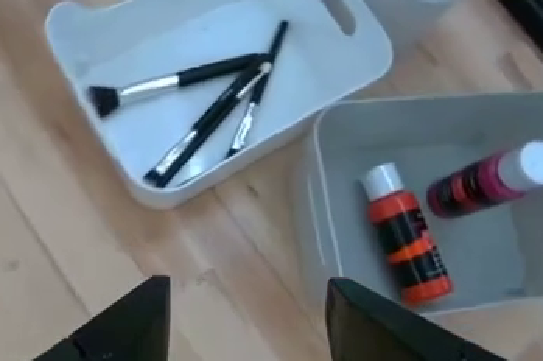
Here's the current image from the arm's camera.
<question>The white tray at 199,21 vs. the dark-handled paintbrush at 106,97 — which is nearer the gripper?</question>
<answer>dark-handled paintbrush</answer>
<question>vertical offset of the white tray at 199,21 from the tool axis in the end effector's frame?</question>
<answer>up by 5.7 cm</answer>
